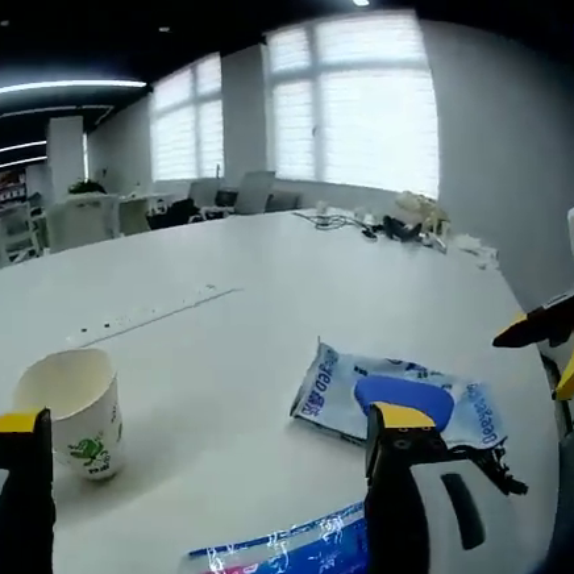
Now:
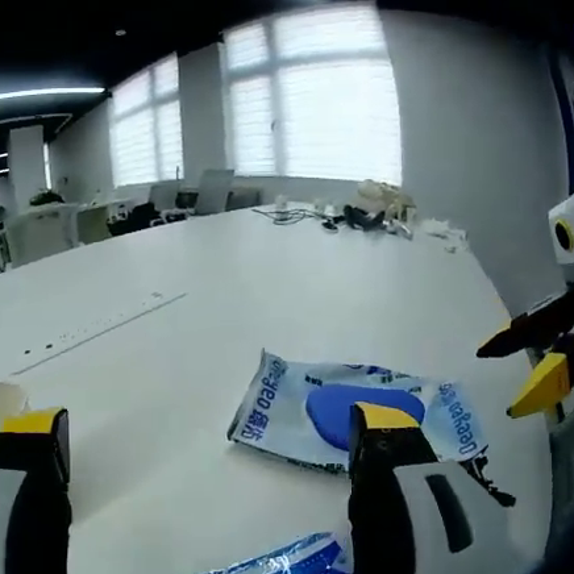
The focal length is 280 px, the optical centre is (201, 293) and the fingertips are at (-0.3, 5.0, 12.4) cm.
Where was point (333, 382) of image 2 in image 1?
[377, 374]
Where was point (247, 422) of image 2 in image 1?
[307, 400]
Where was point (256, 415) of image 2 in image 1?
[314, 395]
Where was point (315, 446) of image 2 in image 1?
[362, 425]
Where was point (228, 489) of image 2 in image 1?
[289, 459]
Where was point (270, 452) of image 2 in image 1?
[327, 427]
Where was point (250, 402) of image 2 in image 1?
[309, 384]
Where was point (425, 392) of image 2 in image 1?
[455, 390]
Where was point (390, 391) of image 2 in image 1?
[425, 385]
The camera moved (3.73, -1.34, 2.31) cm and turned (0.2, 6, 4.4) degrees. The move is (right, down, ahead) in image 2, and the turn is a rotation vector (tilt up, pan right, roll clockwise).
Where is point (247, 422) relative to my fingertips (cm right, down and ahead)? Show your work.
In image 1: (307, 400)
Lens distortion: too large to triangulate
Estimated depth: about 19.4 cm
Right of the camera: about 3.5 cm
Down from the camera: about 9.8 cm
From the fingertips = (right, down, depth) - fingertips = (3.5, 9.8, 19.4) - (-0.3, 5.0, 12.4) = (3.8, 4.8, 7.0) cm
Is that point where the fingertips would close? no
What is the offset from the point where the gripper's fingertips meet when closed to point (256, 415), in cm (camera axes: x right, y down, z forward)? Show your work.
In image 1: (314, 395)
Lens distortion: too large to triangulate
Estimated depth: about 20.0 cm
Right of the camera: about 4.3 cm
Down from the camera: about 9.5 cm
From the fingertips = (right, down, depth) - fingertips = (4.3, 9.5, 20.0) - (-0.3, 5.0, 12.4) = (4.6, 4.5, 7.6) cm
Is that point where the fingertips would close? no
